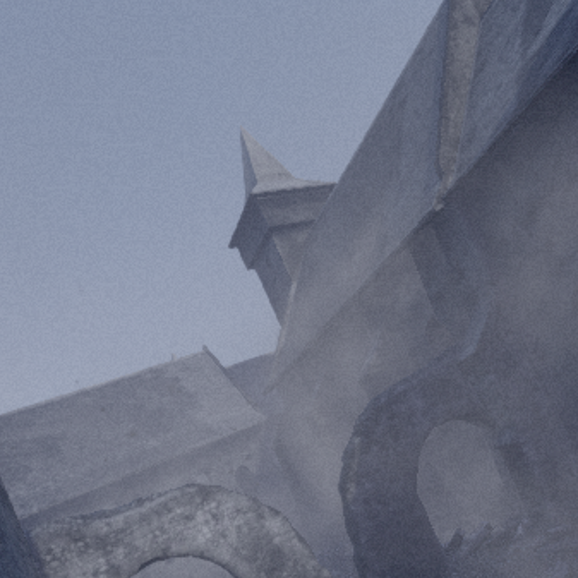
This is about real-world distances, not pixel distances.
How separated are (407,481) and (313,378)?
988 centimetres

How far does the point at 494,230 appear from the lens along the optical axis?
11.4 m

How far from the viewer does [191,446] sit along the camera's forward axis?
2863 cm

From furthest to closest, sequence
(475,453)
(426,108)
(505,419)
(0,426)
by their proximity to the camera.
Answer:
(0,426)
(426,108)
(475,453)
(505,419)

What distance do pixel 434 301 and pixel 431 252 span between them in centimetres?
115

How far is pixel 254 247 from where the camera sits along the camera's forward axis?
27.3 metres

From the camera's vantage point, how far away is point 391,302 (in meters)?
14.6

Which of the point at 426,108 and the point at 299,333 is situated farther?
the point at 299,333

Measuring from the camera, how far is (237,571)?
9810 mm

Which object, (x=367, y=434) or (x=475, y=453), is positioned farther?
(x=475, y=453)

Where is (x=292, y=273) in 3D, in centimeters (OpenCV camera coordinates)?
(29, -55, 2533)

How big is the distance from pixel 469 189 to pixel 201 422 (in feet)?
74.0

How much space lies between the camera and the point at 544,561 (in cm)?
744

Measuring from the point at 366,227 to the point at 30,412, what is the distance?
76.6 feet

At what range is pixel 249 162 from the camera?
2875 cm

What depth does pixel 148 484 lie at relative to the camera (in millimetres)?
27482

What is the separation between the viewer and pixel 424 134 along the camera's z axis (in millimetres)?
14380

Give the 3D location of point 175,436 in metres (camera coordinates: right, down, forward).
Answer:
(-5.92, 7.96, 29.50)

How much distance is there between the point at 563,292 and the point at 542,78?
3.76 meters

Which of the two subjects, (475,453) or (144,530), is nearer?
(144,530)

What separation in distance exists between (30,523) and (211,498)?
63.3 ft

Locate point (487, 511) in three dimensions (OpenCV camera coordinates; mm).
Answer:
(5095, 5695, 12800)

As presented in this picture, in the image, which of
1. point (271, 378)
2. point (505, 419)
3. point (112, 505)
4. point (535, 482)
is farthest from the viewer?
point (112, 505)
